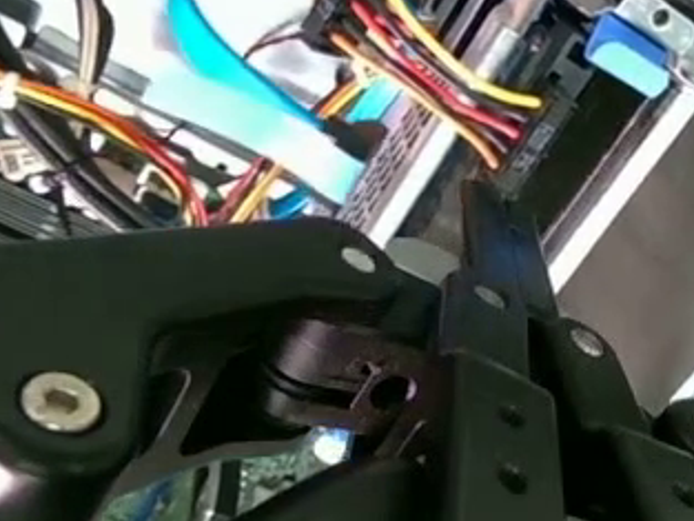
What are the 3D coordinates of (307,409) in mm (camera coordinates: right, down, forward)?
(-5, 19, 111)

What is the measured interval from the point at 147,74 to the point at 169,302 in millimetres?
262

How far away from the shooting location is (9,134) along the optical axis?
1.056 feet

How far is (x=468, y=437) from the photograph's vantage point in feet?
0.278

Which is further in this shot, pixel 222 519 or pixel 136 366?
pixel 222 519

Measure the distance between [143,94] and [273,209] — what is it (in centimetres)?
8.5

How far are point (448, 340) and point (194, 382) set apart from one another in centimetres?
3.1

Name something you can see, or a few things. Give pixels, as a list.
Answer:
- light blue data cable (191, 25)

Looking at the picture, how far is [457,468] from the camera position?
8.0 cm

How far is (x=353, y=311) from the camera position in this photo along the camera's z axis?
0.111 meters

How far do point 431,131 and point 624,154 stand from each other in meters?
0.043

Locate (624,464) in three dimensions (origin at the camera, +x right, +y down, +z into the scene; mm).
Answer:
(31, 23, 94)

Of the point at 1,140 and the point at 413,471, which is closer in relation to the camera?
the point at 413,471

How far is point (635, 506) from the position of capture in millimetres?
88

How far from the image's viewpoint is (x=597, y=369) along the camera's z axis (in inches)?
4.68

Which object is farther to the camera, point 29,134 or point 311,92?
point 311,92

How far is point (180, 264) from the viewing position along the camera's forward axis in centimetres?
9.7

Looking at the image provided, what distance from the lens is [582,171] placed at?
18.8 cm
